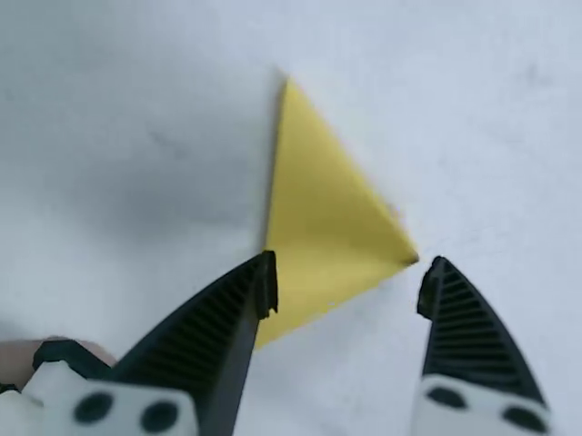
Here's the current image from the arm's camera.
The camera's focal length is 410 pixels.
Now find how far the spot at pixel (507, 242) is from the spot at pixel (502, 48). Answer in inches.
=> The distance is about 2.7in.
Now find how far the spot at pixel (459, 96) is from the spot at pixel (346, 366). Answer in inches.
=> The distance is about 4.9in.
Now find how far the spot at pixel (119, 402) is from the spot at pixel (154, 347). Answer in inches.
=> The distance is about 0.6in.
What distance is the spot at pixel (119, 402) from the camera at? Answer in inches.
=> Roughly 3.0in from the viewpoint.
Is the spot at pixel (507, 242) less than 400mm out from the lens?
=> Yes.
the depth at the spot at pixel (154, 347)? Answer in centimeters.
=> It's about 9.2cm away.
